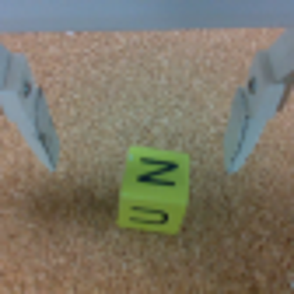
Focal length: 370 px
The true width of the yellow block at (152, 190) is 0.032m.
